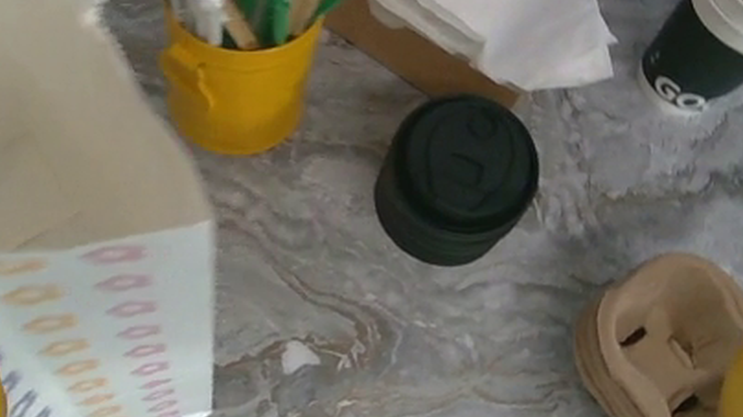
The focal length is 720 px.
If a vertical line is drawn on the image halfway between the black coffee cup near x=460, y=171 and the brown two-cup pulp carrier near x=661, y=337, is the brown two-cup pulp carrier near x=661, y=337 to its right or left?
right
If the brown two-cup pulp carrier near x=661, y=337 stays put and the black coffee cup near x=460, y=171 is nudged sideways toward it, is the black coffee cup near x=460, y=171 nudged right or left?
right
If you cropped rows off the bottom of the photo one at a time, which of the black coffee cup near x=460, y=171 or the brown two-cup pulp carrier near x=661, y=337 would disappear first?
the brown two-cup pulp carrier
